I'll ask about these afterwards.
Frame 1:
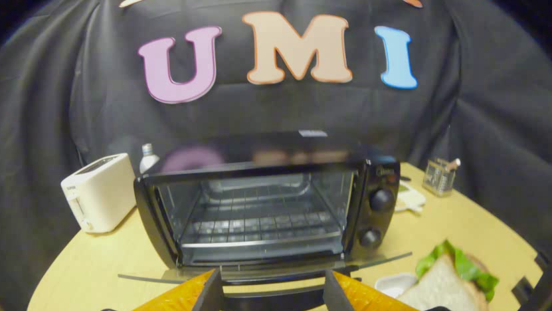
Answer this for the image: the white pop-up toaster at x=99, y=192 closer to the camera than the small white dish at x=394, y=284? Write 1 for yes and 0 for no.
0
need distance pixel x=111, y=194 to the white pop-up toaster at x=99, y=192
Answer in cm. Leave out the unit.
4.4
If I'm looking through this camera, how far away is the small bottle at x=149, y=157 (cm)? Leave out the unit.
47.9
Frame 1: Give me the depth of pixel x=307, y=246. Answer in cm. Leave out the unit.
30.4
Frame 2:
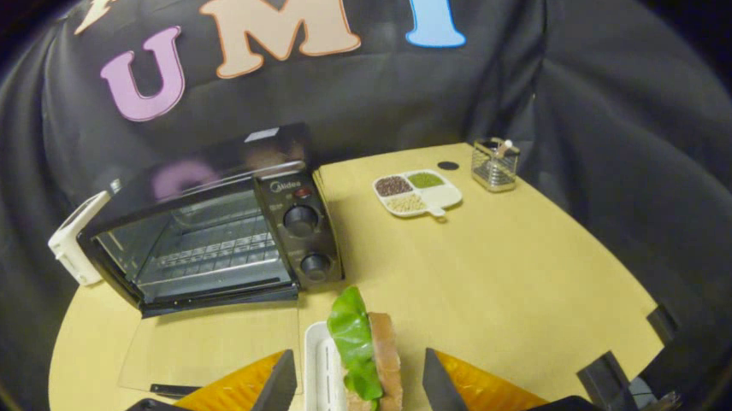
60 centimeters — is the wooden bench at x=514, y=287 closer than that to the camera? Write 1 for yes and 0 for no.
1
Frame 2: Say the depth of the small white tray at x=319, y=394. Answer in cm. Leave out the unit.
21.2
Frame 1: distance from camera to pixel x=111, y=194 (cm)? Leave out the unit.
42.8
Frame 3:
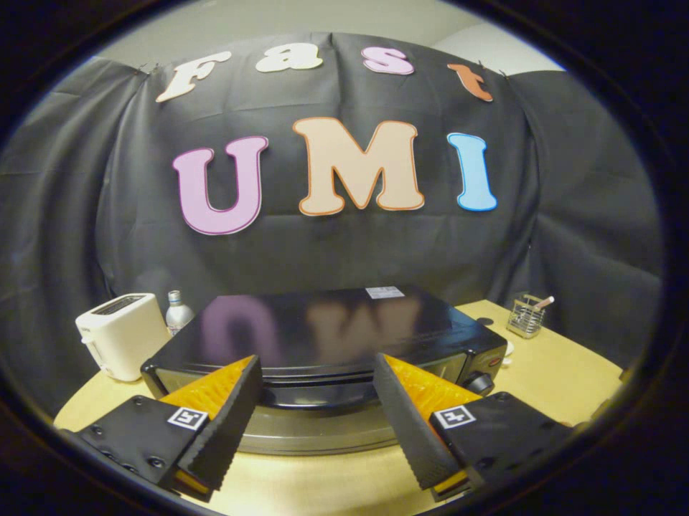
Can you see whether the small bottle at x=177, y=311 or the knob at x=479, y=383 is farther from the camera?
small bottle
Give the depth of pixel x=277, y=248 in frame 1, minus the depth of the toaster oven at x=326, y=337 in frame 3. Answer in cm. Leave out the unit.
9.0
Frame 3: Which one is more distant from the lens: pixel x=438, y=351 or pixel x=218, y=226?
pixel x=218, y=226
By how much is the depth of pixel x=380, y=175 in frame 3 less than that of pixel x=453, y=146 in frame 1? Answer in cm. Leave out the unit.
19.3
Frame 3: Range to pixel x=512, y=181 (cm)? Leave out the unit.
66.1
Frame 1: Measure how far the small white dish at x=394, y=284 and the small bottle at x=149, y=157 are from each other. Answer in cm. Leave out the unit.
58.3
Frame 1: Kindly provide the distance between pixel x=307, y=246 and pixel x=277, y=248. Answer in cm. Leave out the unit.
4.8
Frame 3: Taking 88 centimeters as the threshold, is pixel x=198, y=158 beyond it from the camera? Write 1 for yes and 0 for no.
0
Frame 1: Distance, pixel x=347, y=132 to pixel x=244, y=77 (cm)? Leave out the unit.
40.6
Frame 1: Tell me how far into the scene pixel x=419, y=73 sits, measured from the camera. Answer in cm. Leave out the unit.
67.1
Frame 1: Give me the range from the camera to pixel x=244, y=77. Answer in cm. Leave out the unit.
65.7
